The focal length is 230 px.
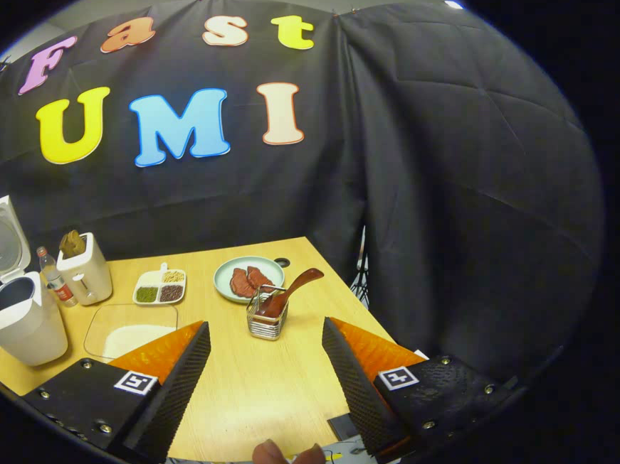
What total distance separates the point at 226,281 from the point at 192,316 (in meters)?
0.156

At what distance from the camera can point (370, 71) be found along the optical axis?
2.417 feet

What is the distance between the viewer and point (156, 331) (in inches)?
15.56

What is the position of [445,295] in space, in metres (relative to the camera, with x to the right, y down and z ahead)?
(0.540, 0.273, 0.746)

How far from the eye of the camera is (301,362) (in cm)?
39.6

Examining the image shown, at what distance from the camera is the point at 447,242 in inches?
27.92

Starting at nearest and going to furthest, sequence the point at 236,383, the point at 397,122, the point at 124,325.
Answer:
1. the point at 236,383
2. the point at 124,325
3. the point at 397,122

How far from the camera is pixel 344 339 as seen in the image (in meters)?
0.116

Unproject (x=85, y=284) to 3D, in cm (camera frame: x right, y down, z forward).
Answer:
(-57.7, 16.8, 36.9)

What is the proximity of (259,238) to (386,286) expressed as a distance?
1.885ft

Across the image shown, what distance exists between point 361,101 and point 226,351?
1.066 m

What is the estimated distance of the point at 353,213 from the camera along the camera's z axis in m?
0.945

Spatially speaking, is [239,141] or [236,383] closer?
[236,383]

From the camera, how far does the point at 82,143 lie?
1.396 ft

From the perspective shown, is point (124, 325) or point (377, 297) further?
point (377, 297)

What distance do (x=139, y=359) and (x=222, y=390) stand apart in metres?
0.365

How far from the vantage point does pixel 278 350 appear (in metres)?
0.420
